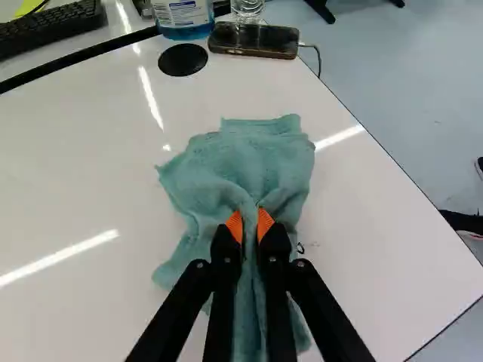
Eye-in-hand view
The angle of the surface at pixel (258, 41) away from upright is 89°.
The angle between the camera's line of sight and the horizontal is 66°.
